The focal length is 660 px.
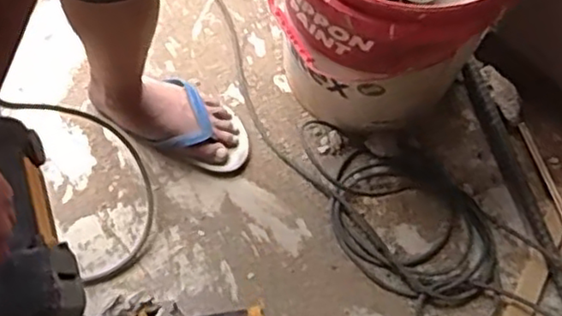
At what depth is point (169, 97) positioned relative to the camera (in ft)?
3.288

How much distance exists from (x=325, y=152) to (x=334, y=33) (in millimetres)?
272

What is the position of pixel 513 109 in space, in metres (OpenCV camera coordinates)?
(0.363, -0.078, 1.046)

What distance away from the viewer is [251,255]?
3.184ft

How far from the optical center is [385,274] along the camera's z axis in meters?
0.962

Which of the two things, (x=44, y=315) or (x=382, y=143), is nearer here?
(x=44, y=315)

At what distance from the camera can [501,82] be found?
105.7 cm

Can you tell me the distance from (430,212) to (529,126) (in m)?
0.220

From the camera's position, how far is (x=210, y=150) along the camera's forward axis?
1000 millimetres

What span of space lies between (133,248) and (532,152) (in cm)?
62.2

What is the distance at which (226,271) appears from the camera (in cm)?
95.9

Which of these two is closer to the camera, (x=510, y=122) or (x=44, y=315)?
(x=44, y=315)

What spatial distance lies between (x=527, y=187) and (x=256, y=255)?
0.416 meters

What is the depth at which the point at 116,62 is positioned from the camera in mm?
855

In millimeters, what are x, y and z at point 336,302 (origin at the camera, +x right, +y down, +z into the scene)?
(77, 203, 953)

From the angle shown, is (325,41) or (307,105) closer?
(325,41)

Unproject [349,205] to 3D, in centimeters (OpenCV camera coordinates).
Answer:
(10.1, 6.9, 99.0)

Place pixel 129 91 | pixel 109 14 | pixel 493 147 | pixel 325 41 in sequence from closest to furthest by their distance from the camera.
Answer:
1. pixel 109 14
2. pixel 325 41
3. pixel 129 91
4. pixel 493 147

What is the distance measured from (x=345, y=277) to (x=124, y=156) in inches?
15.00

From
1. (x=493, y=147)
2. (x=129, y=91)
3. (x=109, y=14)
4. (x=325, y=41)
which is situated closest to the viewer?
(x=109, y=14)

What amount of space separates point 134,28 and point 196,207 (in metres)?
0.305

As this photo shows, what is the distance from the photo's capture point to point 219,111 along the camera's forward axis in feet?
3.366

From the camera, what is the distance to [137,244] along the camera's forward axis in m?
0.970
